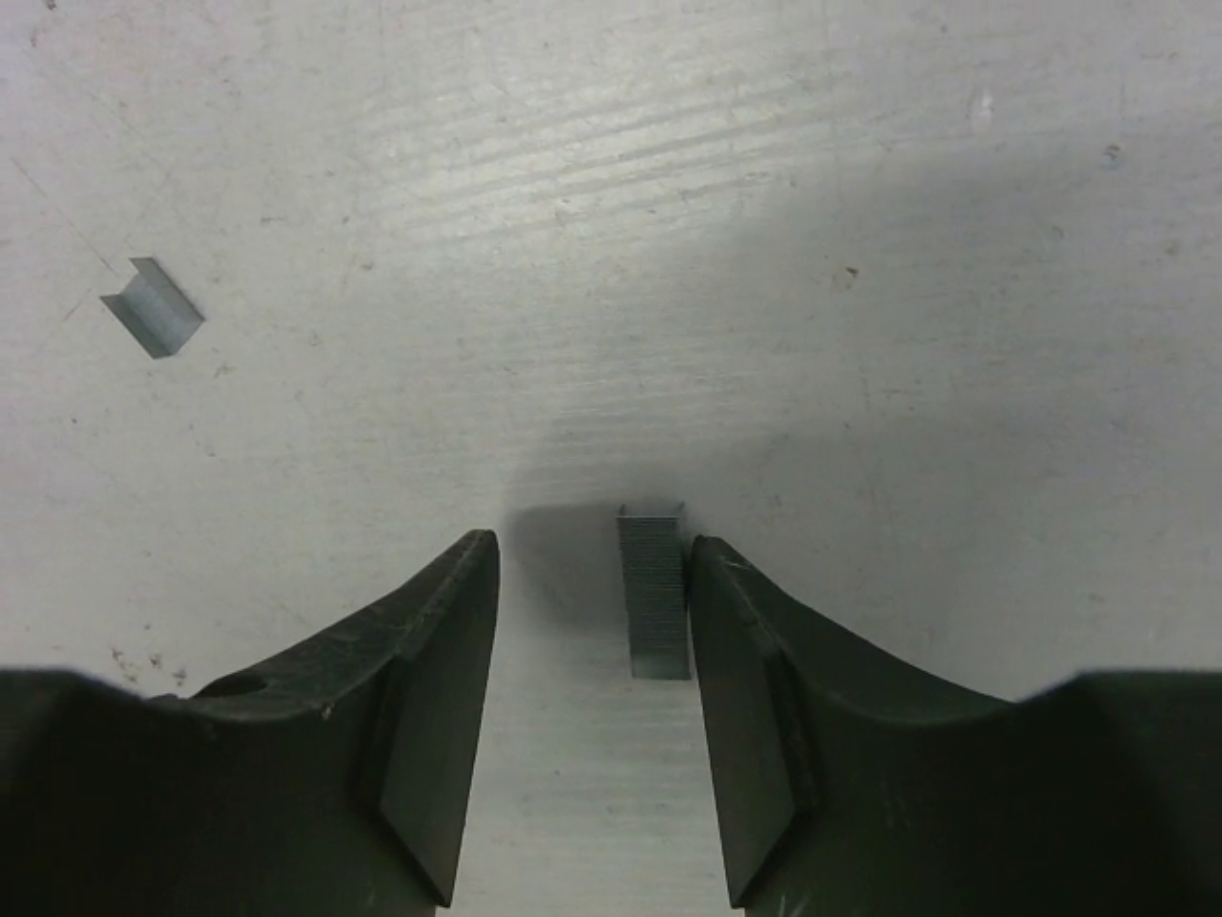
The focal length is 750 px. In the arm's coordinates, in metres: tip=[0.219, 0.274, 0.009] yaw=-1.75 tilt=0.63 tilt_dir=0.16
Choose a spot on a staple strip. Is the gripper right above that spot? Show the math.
Staple strip: pixel (655, 589)
Where the gripper would land: (599, 540)
Error right in the image: about 0.013 m
Error up in the image: about -0.009 m
Image right, in the arm's axes = (cos(yaw), sin(yaw)) = (cos(-1.75), sin(-1.75)) = (-0.178, -0.984)
Image up, in the arm's axes = (-sin(yaw), cos(yaw)) = (0.984, -0.178)
Move = error right * image right + error up * image up = 0.013 * (-0.178, -0.984) + (-0.009) * (0.984, -0.178) = (-0.011, -0.011) m
Target = tip + move = (0.219, 0.274) + (-0.011, -0.011) = (0.208, 0.263) m
Length of the move = sqrt((-0.011)^2 + (-0.011)^2) = 0.016 m
Lined up (within 0.02 m)? 0.016 < 0.02, so yes
